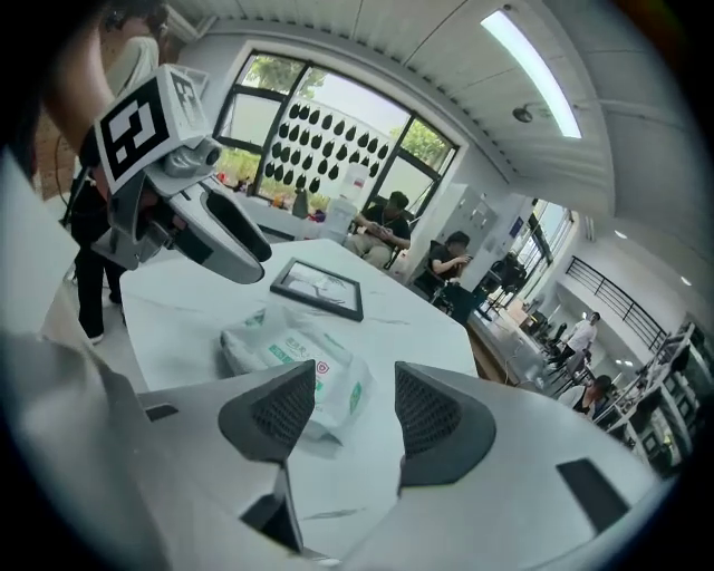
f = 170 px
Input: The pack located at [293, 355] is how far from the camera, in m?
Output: Roughly 0.20 metres.
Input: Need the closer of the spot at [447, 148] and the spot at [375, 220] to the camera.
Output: The spot at [375, 220].
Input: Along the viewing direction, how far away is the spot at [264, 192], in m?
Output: Roughly 2.21 metres.
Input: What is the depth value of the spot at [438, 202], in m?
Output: Roughly 2.33 metres.
